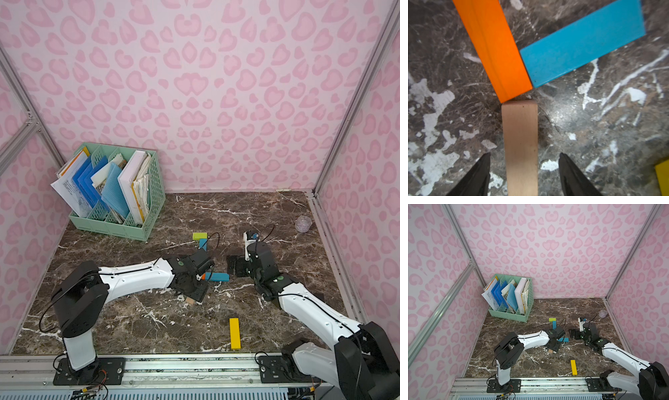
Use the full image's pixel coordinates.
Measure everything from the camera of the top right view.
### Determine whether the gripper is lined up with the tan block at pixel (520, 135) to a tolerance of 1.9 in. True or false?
True

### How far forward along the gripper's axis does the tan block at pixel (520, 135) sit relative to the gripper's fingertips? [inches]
0.3 in

